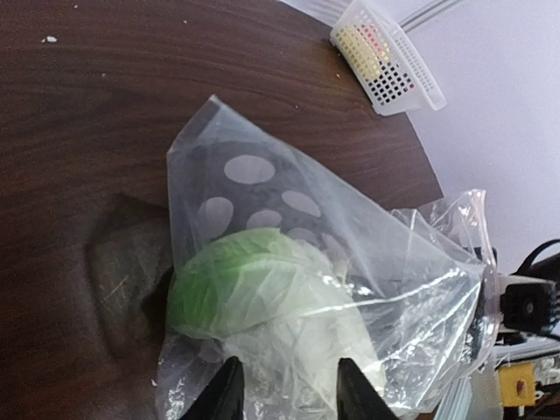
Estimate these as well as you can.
depth of point x=113, y=206
Answer in cm. Reply in plain English.
The camera is separated from point x=113, y=206 by 14.8 cm.
Which lies at a shorter distance from the camera: point x=178, y=248 or point x=520, y=82? Reply in plain English.
Of point x=178, y=248 and point x=520, y=82, the lower depth value goes to point x=178, y=248.
Determine whether point x=500, y=17 is located at a distance greater than 30 cm from the camera. Reply YES or NO.
YES
What distance is point x=458, y=163 from the camera at in cm? Reply in plain English.
The camera is separated from point x=458, y=163 by 68.4 cm.
What is the depth separation between point x=62, y=197 and point x=507, y=129, the farther of the two in cm? Reply in plain English.
Point x=507, y=129 sits deeper in the scene than point x=62, y=197, by 45.2 cm.
Next, the distance between point x=62, y=197 and point x=113, y=206. Answer in cm. Reply in plain English.
The direct distance between point x=62, y=197 and point x=113, y=206 works out to 3.1 cm.
What's the 3D distance point x=178, y=248 to point x=520, y=82 in cm? Reply in plain English.
Point x=178, y=248 and point x=520, y=82 sit about 82.5 cm from each other.
